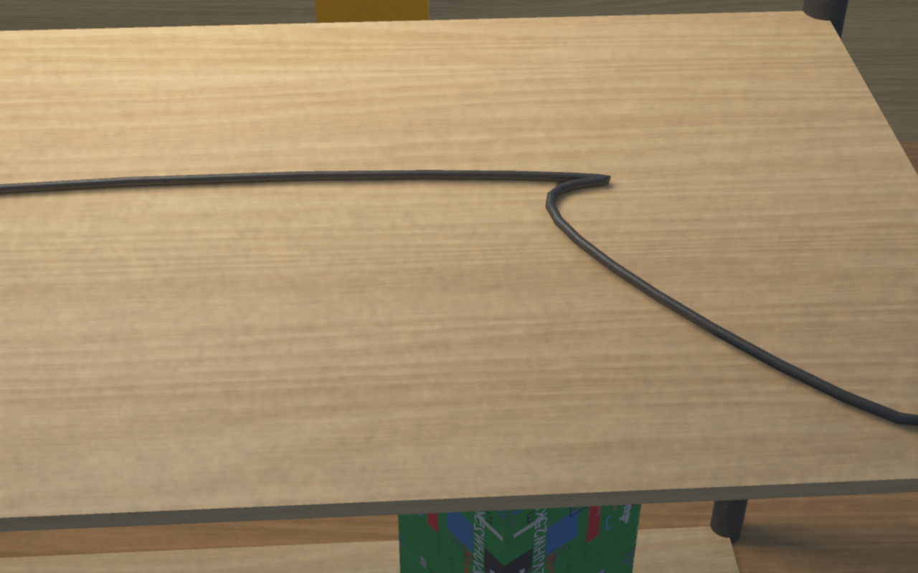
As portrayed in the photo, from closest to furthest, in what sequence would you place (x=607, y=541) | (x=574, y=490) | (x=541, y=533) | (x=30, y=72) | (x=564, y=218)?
(x=574, y=490), (x=564, y=218), (x=30, y=72), (x=541, y=533), (x=607, y=541)

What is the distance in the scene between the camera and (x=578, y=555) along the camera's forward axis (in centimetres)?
56.0

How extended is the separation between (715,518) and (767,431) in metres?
0.369

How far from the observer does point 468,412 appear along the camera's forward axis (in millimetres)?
357

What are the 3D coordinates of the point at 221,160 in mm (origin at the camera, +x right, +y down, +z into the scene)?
(-77, -41, 448)

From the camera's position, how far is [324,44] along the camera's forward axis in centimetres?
50.8

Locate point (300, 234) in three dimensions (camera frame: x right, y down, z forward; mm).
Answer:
(-48, -16, 417)

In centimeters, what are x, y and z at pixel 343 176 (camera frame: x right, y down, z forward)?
(-3.6, -3.5, 43.7)

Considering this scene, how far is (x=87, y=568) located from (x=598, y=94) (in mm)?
379

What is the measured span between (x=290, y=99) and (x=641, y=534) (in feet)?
1.114

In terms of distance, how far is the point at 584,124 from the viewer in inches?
18.35

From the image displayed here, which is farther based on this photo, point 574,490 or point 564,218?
point 564,218

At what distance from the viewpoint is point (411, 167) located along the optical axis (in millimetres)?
445

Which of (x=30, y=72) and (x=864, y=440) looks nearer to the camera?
(x=864, y=440)

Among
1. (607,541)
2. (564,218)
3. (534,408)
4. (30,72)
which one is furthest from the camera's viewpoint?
(607,541)

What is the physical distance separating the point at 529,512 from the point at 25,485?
0.745 ft

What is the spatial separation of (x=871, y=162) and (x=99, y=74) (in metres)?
0.267

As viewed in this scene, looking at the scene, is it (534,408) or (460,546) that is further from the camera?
(460,546)

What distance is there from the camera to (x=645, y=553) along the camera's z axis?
0.702 m

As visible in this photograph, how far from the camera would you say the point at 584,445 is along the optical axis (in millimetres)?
348

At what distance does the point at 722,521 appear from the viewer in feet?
2.311

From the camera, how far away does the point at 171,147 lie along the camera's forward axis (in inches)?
17.87

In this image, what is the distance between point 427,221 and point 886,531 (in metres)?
0.407
